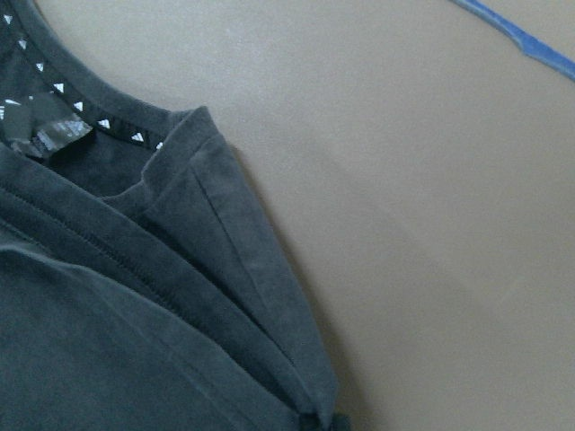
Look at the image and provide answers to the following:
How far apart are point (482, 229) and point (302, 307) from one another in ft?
0.29

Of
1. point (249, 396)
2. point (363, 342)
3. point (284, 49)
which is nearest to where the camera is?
point (249, 396)

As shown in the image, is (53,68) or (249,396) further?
(53,68)

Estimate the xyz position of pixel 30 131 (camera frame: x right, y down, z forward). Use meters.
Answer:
(-0.135, -0.043, 0.217)

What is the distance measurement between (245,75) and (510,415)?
0.661ft

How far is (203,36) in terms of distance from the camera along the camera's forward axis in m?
0.22

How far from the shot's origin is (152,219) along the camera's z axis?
197mm

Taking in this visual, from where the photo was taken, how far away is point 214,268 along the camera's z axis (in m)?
0.19

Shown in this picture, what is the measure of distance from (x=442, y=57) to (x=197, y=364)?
181mm

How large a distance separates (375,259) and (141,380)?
11.8cm

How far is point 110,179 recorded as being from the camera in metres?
0.21

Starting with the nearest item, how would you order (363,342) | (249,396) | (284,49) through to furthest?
1. (249,396)
2. (363,342)
3. (284,49)

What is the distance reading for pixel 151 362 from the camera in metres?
0.18

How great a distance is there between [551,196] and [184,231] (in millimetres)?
166

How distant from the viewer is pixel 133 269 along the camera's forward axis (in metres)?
0.19

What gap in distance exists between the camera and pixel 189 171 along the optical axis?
0.633 ft

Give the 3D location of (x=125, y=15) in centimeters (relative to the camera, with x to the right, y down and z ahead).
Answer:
(-9.2, -11.2, 23.5)

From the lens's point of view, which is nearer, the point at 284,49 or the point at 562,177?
the point at 562,177

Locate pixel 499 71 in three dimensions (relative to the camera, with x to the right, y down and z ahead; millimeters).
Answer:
(99, -67, 195)

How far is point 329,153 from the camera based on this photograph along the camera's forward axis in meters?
0.20

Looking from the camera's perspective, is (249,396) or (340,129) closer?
(249,396)

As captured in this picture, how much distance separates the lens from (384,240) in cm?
19.5

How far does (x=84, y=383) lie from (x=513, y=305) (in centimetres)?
19.4
